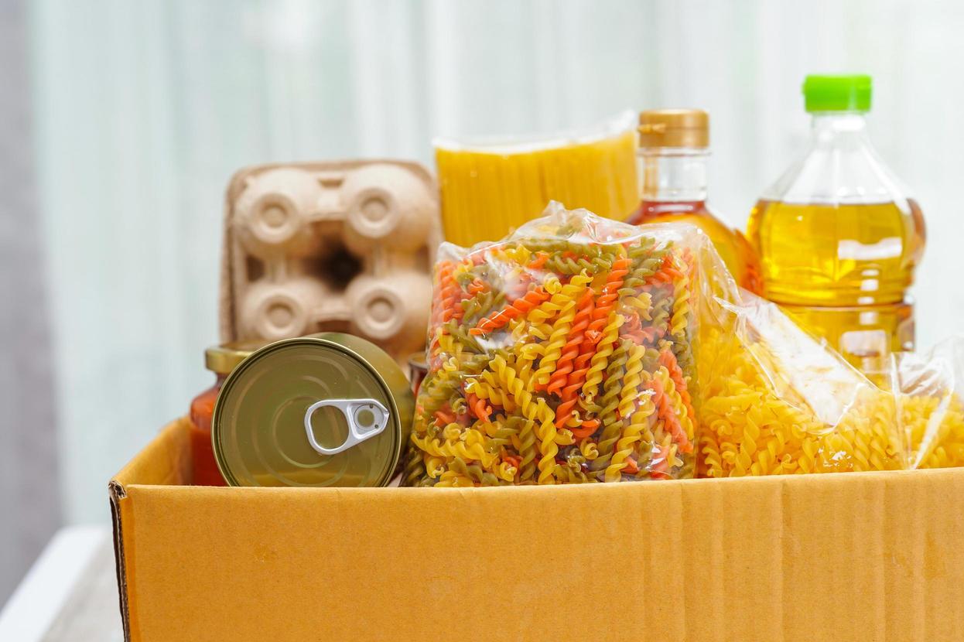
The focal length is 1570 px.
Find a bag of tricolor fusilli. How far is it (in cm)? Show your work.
Location: (561, 356)
Opposite edges: (404, 476), (709, 244)
Apparent span = √((709 - 404)² + (476 - 244)²) = 383 px
True span ≈ 15.7 cm
Depth = focal length × true span / apparent span = 1570 × 15.7 / 383 = 64.4 cm
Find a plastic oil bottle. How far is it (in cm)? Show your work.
Location: (841, 232)
Opposite edges: (825, 75), (856, 366)
Apparent span = √((856 - 825)² + (366 - 75)²) = 293 px
True span ≈ 14.6 cm
Depth = focal length × true span / apparent span = 1570 × 14.6 / 293 = 78.2 cm
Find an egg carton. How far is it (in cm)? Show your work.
Location: (331, 251)
Opposite edges: (224, 258), (438, 244)
Apparent span = √((438 - 224)² + (258 - 244)²) = 214 px
True span ≈ 11.3 cm
Depth = focal length × true span / apparent span = 1570 × 11.3 / 214 = 82.9 cm
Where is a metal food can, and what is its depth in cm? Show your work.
Location: (312, 414)
Opposite edges: (213, 432), (413, 397)
Apparent span = √((413 - 213)² + (432 - 397)²) = 203 px
True span ≈ 8.5 cm
Depth = focal length × true span / apparent span = 1570 × 8.5 / 203 = 65.7 cm
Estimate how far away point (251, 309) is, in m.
0.81
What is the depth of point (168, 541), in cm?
61.3
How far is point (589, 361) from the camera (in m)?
0.64
